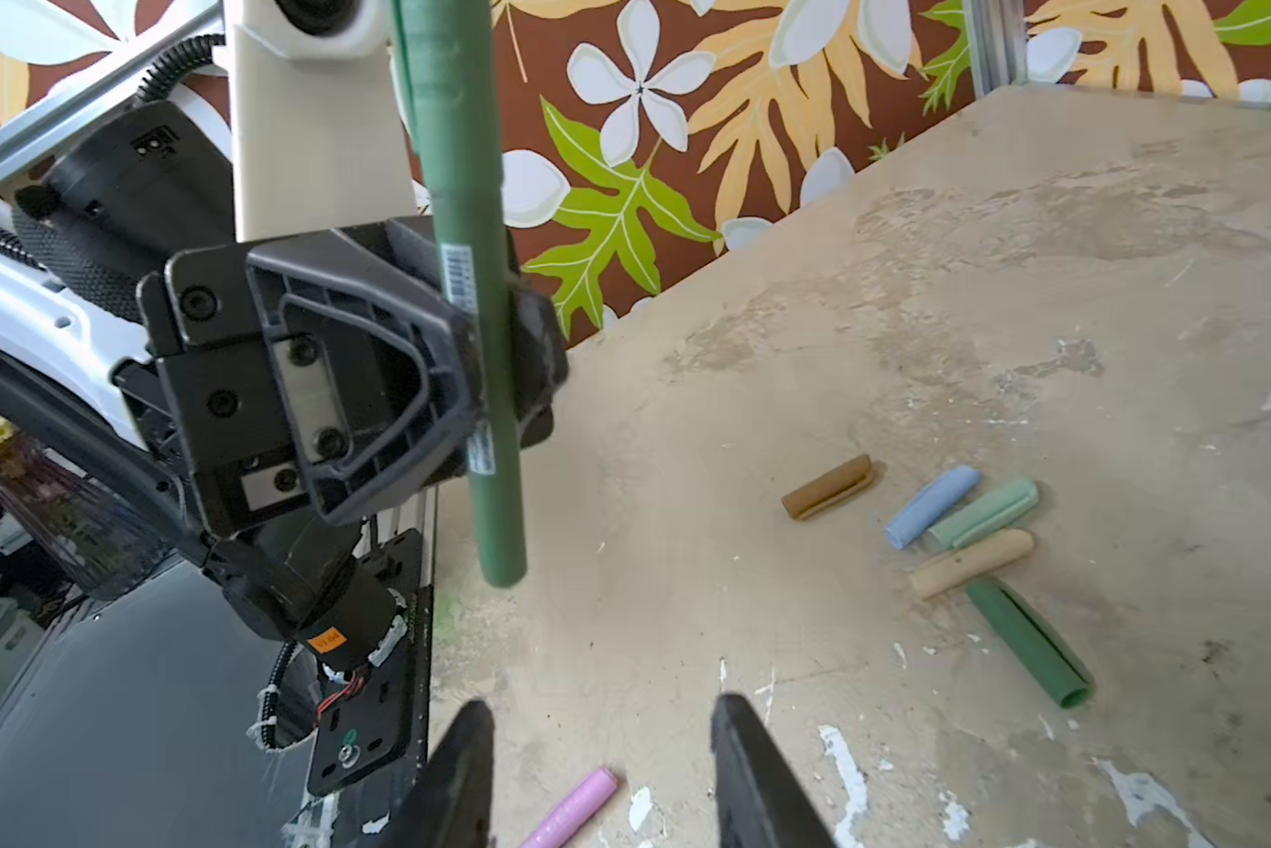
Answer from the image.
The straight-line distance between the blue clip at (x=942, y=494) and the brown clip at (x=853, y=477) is two inches.
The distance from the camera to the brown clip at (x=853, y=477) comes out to fifteen inches.
